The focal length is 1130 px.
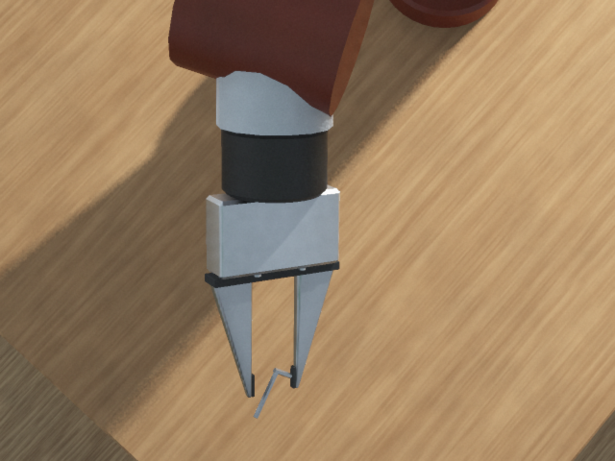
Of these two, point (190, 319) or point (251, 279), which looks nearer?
point (251, 279)

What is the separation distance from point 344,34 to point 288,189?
10.8 centimetres

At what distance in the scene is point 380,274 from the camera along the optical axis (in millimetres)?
1071

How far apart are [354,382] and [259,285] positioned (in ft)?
0.416

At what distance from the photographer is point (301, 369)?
2.613 feet

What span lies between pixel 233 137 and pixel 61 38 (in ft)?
1.558

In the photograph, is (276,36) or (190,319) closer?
(276,36)

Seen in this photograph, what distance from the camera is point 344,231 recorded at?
1.081 m

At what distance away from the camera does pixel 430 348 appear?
1.053 m

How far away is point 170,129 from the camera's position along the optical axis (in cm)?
110.7

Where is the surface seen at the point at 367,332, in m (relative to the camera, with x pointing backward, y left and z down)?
(-1.057, -0.056, 0.095)

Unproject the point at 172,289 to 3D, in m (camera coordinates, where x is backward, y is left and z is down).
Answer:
(-1.069, 0.127, 0.056)

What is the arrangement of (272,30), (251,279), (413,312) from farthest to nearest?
(413,312) > (251,279) > (272,30)

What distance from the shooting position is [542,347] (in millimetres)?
1053

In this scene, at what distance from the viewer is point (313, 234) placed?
0.764m

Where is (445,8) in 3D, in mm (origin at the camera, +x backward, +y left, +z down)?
(-1098, -134, -216)

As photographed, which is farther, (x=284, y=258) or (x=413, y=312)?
(x=413, y=312)

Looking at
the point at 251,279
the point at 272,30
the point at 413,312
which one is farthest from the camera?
the point at 413,312

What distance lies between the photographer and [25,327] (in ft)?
3.481

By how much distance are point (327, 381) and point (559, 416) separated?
0.215 m

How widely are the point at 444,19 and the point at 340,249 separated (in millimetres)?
248

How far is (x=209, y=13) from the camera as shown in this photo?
2.239 ft

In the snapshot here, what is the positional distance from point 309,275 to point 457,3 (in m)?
0.431
